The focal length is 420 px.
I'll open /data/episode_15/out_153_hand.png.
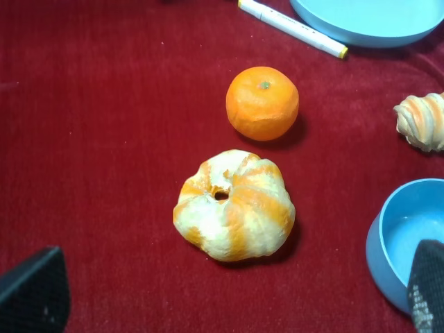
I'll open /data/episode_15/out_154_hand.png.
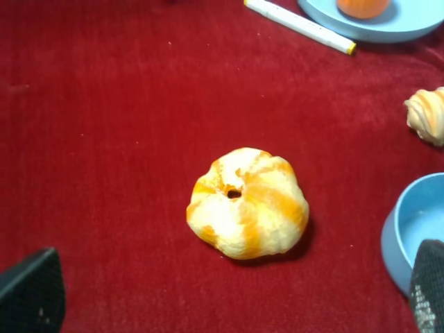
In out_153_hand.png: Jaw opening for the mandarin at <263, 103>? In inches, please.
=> 2.8 inches or so.
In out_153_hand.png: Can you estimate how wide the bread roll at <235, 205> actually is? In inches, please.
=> About 4.3 inches, judging by the image.
